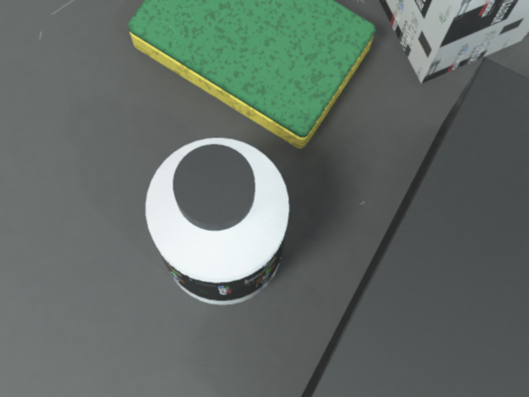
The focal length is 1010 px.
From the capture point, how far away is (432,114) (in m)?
0.508

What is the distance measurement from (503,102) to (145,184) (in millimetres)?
182

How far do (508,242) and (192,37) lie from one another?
0.609 feet

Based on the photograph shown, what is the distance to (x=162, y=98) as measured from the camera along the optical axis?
20.00 inches

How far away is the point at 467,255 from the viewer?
0.393 meters

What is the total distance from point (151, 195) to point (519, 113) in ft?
0.494

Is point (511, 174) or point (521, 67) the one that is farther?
point (521, 67)

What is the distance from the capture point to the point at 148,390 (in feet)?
1.562

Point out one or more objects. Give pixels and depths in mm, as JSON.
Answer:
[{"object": "bottle", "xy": [218, 219], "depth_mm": 364}]

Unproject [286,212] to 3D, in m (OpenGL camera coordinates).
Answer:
(0.009, -0.005, -0.403)

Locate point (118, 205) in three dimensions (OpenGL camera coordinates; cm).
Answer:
(-7.1, -0.3, -49.6)

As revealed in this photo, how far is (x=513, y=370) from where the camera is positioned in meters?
0.384

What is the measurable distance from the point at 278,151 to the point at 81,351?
136mm

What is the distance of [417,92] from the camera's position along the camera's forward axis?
0.511 meters

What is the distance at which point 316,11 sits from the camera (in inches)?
19.35

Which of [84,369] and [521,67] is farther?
[521,67]

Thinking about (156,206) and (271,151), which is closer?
(156,206)

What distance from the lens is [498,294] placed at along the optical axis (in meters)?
0.390
